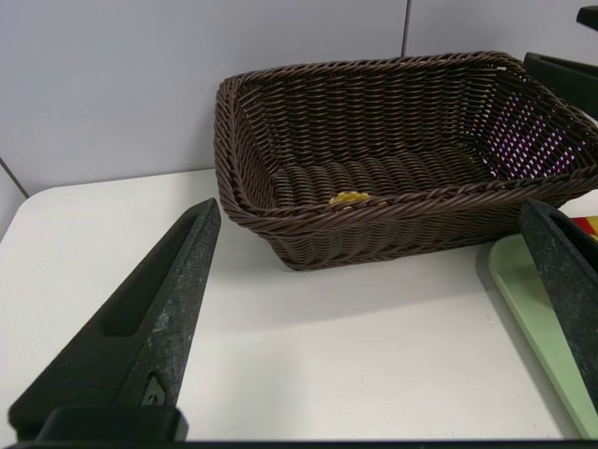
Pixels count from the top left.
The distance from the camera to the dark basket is 44 cm.
